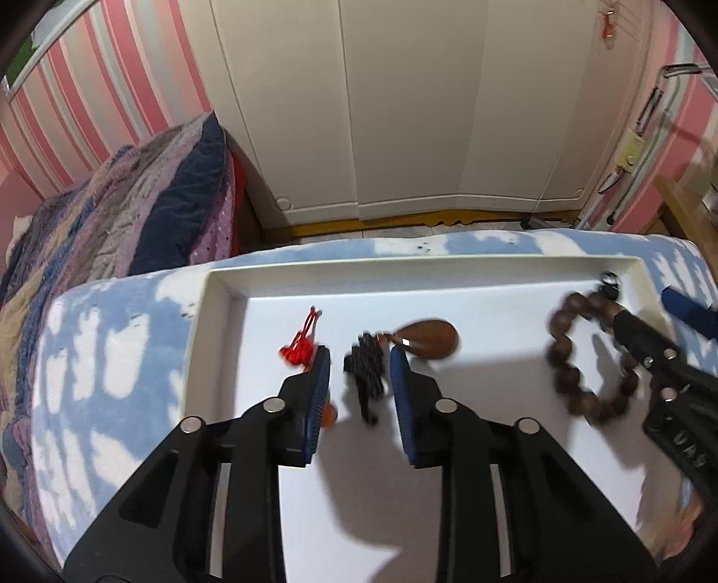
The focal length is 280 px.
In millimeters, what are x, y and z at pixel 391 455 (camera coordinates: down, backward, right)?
(88, -124, 17)

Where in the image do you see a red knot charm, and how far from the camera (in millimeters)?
(299, 348), 142 millimeters

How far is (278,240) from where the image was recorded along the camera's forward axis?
1131mm

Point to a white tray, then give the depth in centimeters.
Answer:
(225,310), 15.5 centimeters

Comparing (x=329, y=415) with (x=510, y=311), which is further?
(x=510, y=311)

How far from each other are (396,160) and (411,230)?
35.8cm

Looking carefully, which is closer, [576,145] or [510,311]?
[510,311]

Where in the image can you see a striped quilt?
[112,215]

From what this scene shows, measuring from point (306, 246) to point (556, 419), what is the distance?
0.668ft

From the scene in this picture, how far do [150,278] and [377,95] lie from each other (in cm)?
74.7

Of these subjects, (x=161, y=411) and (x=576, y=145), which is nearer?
(x=161, y=411)

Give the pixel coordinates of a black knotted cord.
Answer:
[366, 368]

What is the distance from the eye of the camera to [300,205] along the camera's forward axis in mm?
990

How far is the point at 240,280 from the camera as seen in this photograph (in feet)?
0.506

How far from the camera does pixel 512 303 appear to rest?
0.161 m

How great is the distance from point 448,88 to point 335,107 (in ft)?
1.115

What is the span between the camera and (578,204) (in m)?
1.017

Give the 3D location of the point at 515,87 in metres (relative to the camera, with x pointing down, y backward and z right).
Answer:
(-0.620, -0.592, 0.488)

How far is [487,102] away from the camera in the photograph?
658 mm

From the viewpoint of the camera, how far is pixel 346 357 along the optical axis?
14.0 centimetres

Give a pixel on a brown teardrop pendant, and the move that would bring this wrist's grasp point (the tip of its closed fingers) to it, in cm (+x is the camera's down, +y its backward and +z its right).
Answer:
(429,343), offset (-0.4, -1.3, 3.8)

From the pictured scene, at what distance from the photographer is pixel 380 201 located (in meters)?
1.013
